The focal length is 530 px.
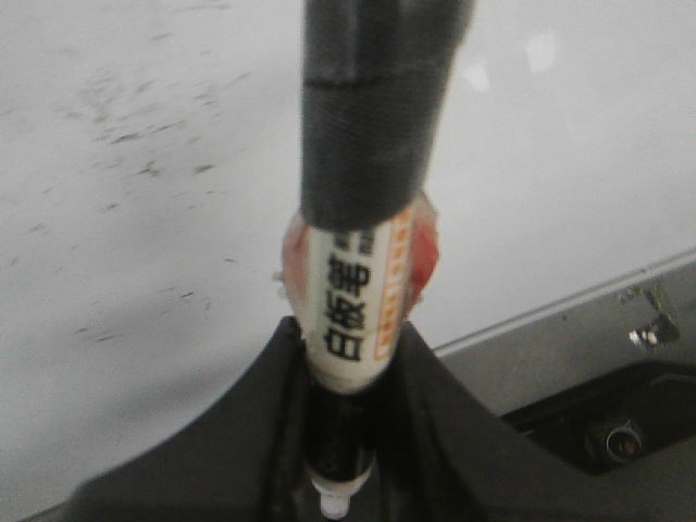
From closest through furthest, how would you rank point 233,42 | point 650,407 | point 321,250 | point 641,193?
point 321,250 < point 233,42 < point 641,193 < point 650,407

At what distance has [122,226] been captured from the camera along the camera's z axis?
0.735ft

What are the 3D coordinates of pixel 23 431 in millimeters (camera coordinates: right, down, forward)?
(-186, 111, 307)

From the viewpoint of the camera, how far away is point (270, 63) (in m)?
0.19

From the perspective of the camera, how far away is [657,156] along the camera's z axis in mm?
283

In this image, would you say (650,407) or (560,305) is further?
(650,407)

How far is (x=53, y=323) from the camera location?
0.25 m

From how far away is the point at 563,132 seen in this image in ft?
0.83

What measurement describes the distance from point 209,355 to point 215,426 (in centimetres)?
24.3

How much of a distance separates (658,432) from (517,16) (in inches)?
34.42

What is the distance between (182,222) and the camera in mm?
231

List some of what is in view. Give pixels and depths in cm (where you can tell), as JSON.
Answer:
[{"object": "metal bracket", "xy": [648, 325]}, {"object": "whiteboard", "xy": [141, 218], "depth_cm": 22.3}, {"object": "white marker", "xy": [355, 294], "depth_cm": 8.9}]

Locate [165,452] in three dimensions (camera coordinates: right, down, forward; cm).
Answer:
(-2.3, 2.7, 6.7)

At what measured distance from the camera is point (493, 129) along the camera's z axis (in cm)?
24.0

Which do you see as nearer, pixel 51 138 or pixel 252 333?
pixel 51 138

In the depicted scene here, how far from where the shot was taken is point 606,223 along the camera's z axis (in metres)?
0.32

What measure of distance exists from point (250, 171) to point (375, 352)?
0.461 ft

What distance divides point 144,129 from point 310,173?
0.14 meters
